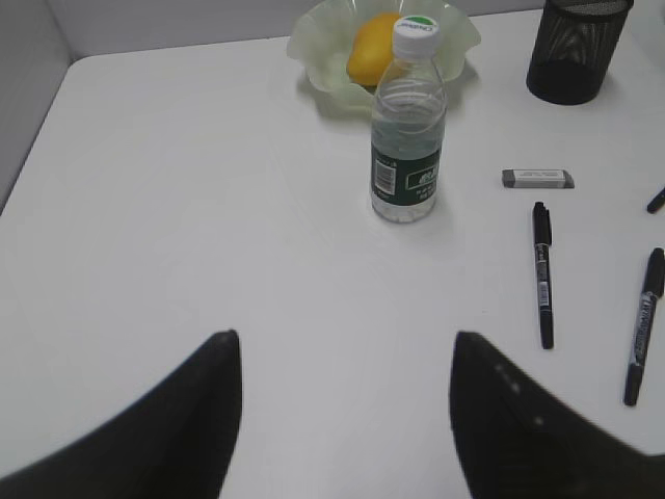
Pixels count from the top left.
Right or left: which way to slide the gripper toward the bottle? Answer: right
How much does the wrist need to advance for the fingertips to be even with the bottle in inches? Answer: 10.9
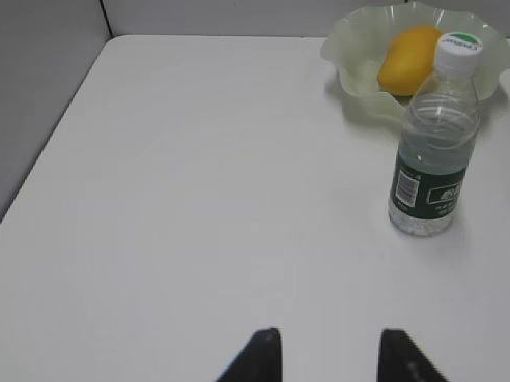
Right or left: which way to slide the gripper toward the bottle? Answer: right
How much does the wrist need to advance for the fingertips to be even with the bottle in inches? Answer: 10.9
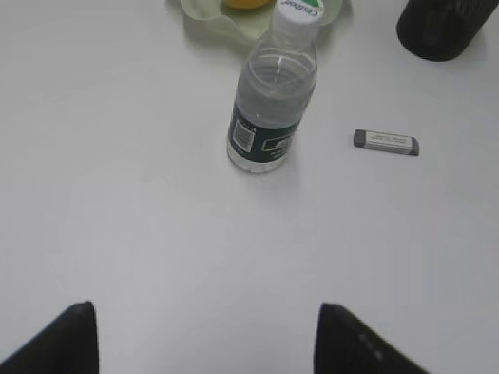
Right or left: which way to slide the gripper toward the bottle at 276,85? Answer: right
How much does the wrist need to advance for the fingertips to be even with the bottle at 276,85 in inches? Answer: 9.9
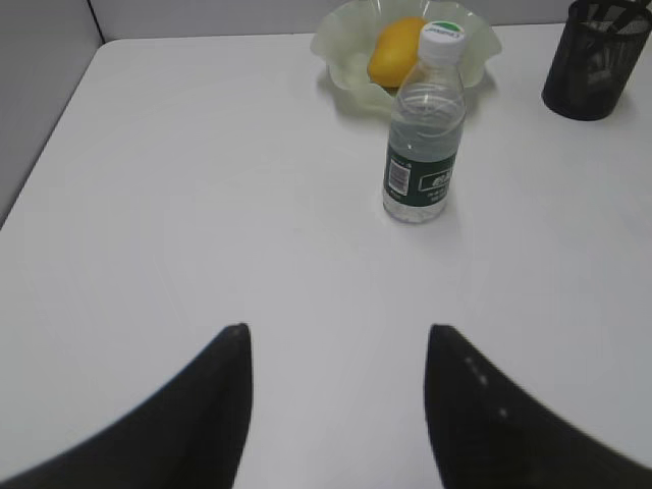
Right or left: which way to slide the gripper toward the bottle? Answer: right
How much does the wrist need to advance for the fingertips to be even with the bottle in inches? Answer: 11.1
